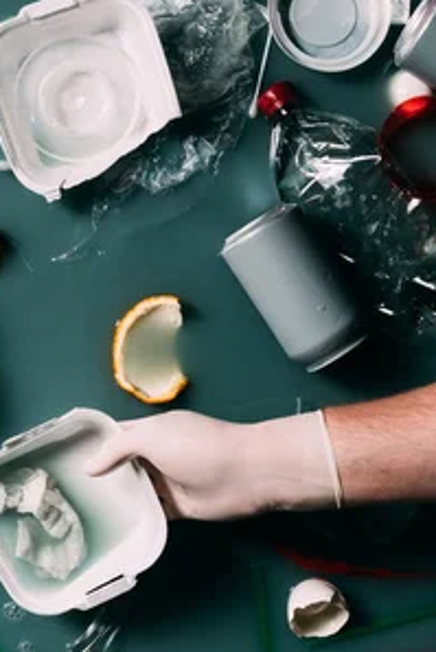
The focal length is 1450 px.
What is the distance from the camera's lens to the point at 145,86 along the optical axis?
7.18 ft

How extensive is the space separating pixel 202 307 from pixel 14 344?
297 mm

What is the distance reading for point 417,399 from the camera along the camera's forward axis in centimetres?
205

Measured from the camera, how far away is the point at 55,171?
2.19 meters

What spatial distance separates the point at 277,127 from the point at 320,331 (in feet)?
1.14

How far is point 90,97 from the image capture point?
2211mm

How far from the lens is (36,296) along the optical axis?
223 cm

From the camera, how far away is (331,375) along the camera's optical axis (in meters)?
2.25

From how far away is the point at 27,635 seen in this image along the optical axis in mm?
2190

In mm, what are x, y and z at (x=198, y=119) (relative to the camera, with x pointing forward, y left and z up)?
(2240, 31, 320)

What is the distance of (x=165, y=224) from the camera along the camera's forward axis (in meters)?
2.24

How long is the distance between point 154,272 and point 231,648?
1.94 feet

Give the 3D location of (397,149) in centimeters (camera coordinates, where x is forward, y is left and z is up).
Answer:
(224, -27, 27)

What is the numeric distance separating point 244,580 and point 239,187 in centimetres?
61

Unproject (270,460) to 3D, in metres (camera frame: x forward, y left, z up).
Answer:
(2.05, -0.07, -0.19)

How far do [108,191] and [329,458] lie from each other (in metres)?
0.55

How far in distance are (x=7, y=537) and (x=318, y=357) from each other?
20.7 inches

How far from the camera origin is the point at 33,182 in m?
2.13
